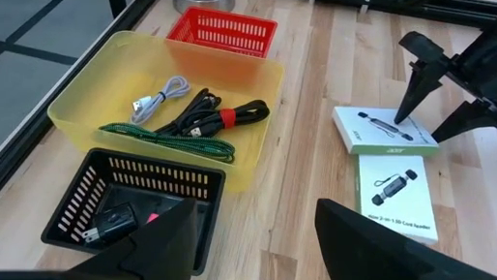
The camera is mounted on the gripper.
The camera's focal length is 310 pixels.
- To put the black basket located at [119, 178] dead centre, is aiming the camera a bit more to the right the correct fix?
A. no
B. yes
- A.
- If I flick the black basket located at [119, 178] sideways toward whichever left-or-right border of the image is closest, does it go left or right?
A. left
B. right
- A.
